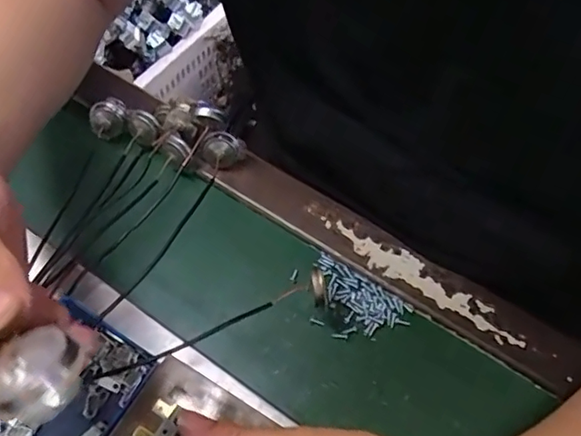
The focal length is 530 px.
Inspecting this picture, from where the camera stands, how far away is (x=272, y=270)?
13.99 inches

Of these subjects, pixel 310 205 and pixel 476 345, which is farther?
pixel 310 205

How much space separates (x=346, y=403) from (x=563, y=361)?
0.134 metres

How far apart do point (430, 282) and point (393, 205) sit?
0.056 meters

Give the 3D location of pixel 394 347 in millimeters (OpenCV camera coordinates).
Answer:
(65, 81, 330)

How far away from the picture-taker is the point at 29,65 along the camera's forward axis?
313mm

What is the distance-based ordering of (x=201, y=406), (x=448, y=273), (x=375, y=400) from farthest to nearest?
(x=448, y=273) → (x=375, y=400) → (x=201, y=406)

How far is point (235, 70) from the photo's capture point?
47.33 inches

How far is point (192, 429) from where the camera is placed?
232mm

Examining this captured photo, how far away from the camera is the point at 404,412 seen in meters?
0.313

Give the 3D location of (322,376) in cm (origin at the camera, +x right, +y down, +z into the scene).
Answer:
(1.9, 9.5, 31.9)

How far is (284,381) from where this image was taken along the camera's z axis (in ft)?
1.038

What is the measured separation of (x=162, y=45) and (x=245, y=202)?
0.784 metres

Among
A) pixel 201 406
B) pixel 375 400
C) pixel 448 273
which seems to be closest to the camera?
pixel 201 406

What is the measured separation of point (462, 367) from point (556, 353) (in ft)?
0.187

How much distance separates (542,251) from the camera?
1.074ft

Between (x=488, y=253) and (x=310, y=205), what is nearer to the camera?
(x=488, y=253)

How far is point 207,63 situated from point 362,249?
2.972ft

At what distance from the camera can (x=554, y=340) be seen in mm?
327

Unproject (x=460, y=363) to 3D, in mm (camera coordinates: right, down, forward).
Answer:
(105, 90, 329)

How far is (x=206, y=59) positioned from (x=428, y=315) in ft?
3.105

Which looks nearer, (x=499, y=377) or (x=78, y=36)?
(x=499, y=377)

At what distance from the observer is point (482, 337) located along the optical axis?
0.332 metres
